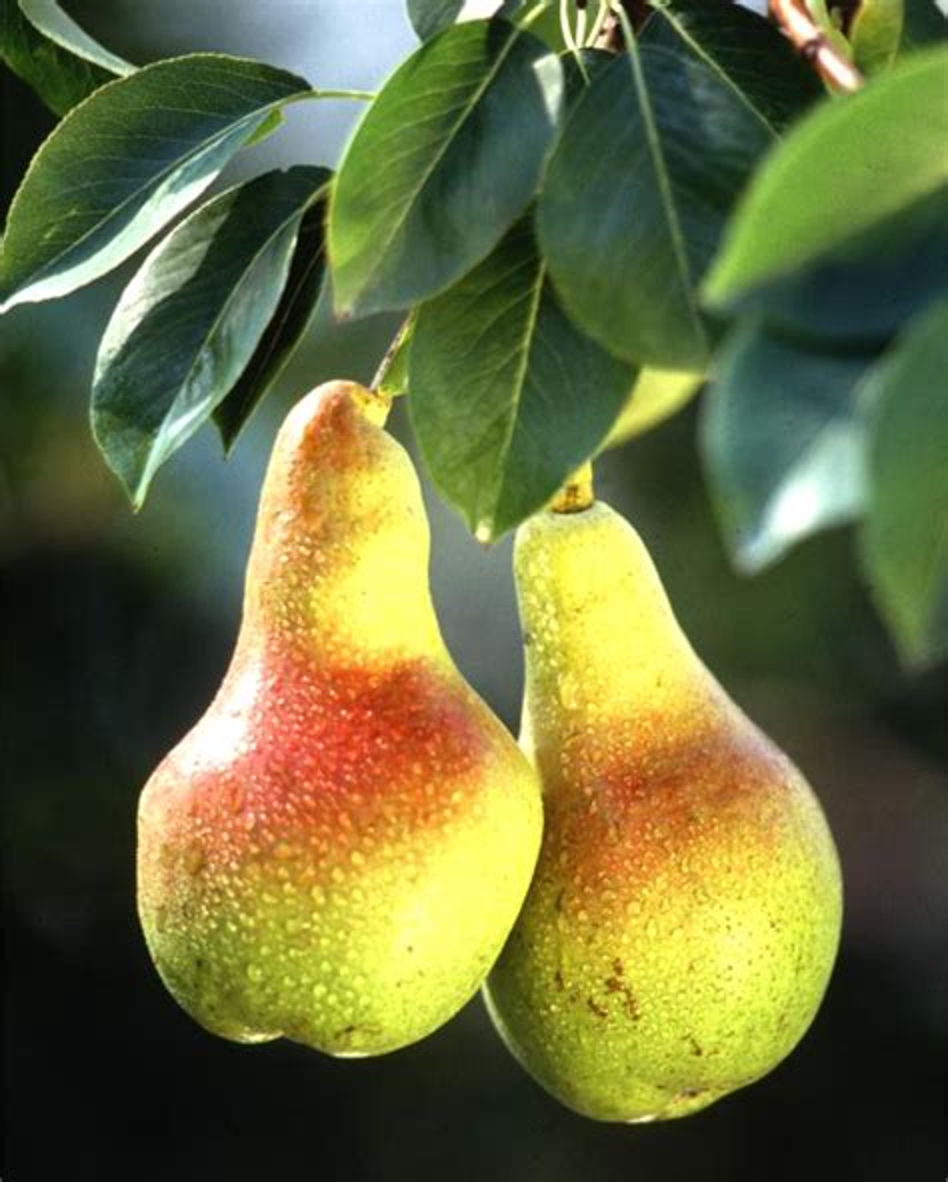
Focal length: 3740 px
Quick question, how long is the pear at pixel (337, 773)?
I'd say 11.2 cm.
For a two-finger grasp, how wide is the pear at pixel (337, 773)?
roughly 6.3 cm
